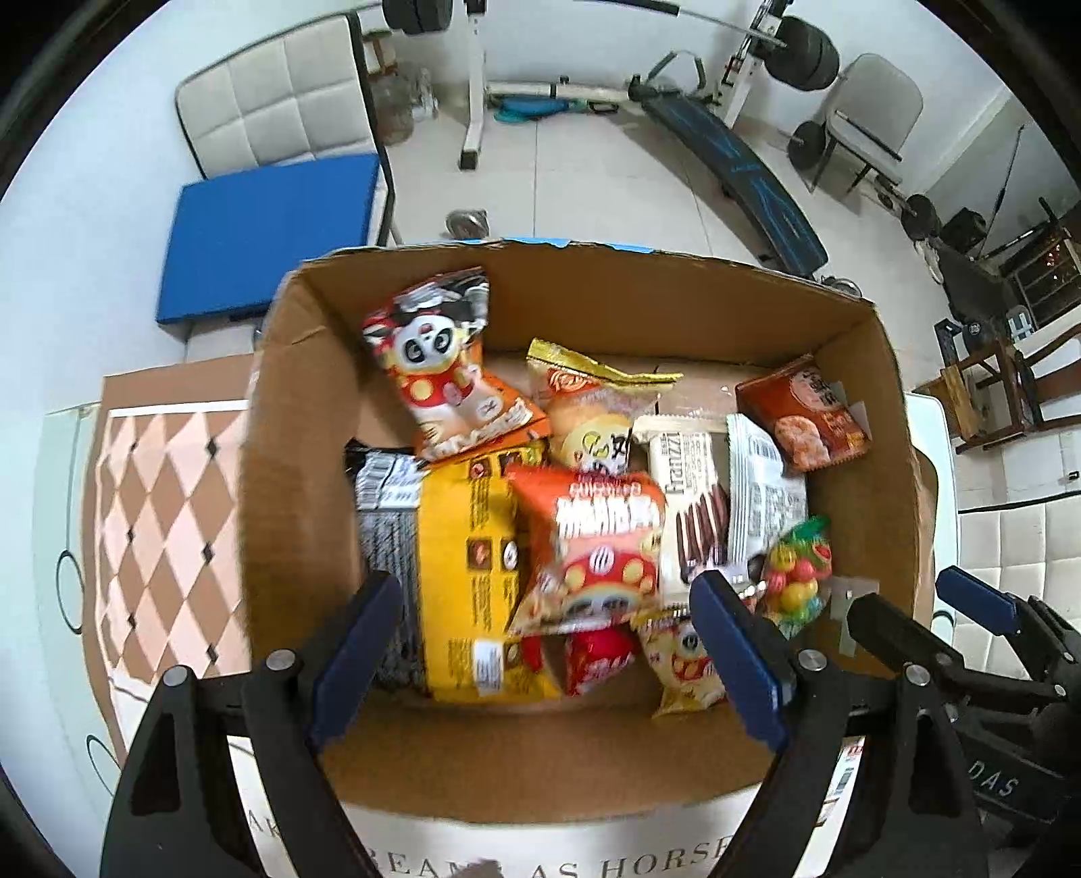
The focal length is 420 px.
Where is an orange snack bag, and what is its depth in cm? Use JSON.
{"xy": [598, 525], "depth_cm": 17.0}
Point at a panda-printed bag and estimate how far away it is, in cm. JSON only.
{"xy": [425, 336], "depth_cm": 18.8}
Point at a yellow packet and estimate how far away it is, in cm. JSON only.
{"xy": [591, 404], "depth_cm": 21.1}
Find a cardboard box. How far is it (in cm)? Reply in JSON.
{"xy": [587, 757], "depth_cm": 16.9}
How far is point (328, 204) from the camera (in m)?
0.526
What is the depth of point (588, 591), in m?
0.172
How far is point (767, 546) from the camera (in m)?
0.208
